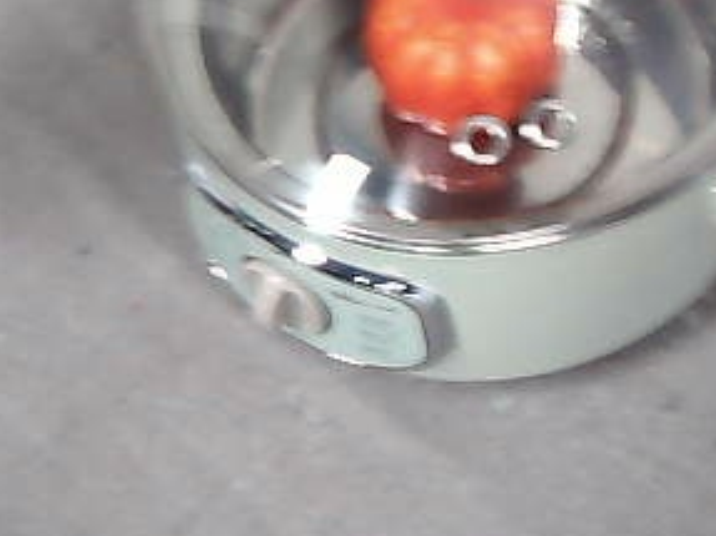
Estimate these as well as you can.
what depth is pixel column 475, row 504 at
47.1 centimeters or so.

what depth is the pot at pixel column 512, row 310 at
40.8 centimeters or so.

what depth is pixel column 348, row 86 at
54.1 centimeters or so.

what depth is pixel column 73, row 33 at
60.2 centimeters or so.

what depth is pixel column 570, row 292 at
40.6 centimeters or so.

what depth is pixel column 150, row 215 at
54.9 centimeters or so.

